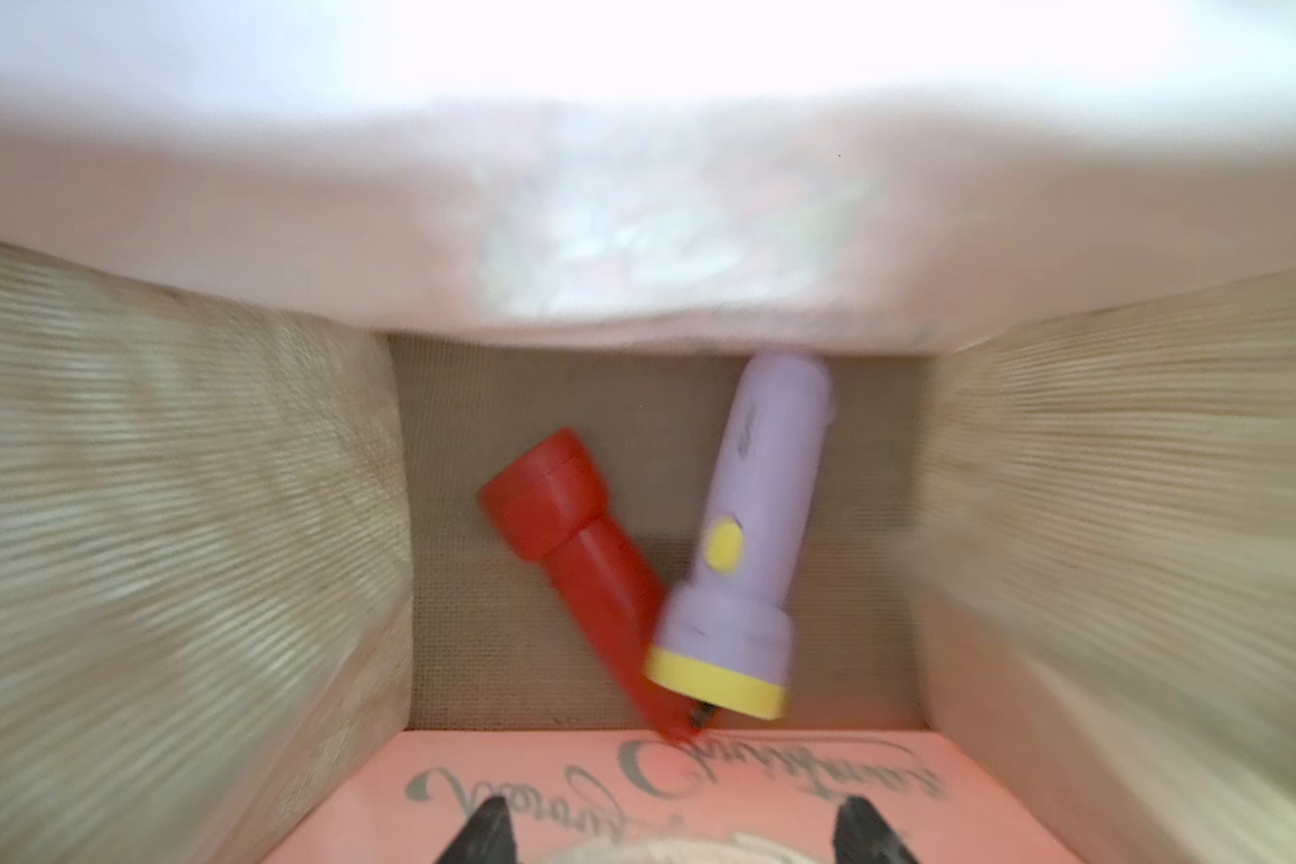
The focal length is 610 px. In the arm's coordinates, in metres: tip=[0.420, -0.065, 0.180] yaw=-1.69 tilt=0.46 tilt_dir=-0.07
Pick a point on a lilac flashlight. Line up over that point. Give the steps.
Lilac flashlight: at (722, 645)
Going straight down, the gripper lands at: (679, 624)
Error right in the picture: about 0.015 m
Error up in the picture: about -0.005 m
Picture right, in the arm's axes = (cos(yaw), sin(yaw)) = (cos(-1.69), sin(-1.69)) = (-0.119, -0.993)
Picture up, in the arm's axes = (-sin(yaw), cos(yaw)) = (0.993, -0.119)
Move = error right * picture right + error up * picture up = 0.015 * (-0.119, -0.993) + (-0.005) * (0.993, -0.119) = (-0.007, -0.014) m
Goal = tip + move = (0.420, -0.065) + (-0.007, -0.014) = (0.413, -0.079) m
Length of the move = sqrt((-0.007)^2 + (-0.014)^2) = 0.016 m
Lined up already (within 0.02 m)? 0.016 < 0.02, so yes
